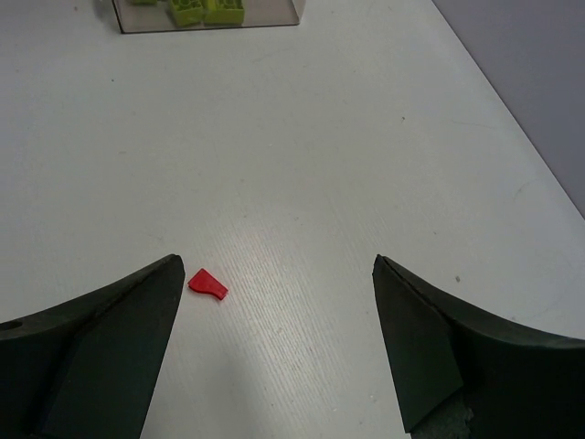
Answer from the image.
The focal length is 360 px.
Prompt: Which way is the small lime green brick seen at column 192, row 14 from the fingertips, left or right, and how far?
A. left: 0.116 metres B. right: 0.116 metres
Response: A. left: 0.116 metres

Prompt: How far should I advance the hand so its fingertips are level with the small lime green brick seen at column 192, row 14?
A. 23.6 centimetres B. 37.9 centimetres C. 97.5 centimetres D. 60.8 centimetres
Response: B. 37.9 centimetres

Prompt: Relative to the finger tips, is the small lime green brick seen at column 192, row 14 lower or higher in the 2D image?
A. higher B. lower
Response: A. higher

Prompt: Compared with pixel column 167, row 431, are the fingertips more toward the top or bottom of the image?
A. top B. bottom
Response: A. top

